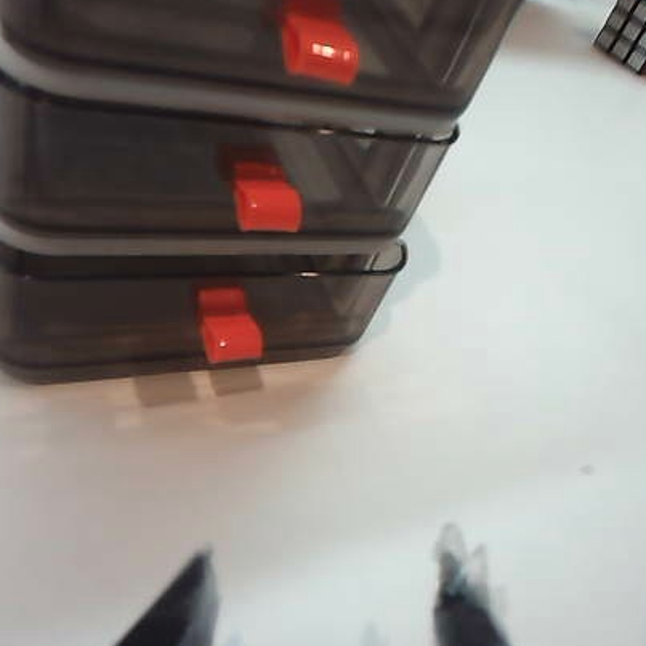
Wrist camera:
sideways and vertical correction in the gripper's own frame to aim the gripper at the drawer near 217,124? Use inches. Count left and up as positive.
+1.6, +0.9
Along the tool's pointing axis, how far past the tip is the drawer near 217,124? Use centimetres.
12.5
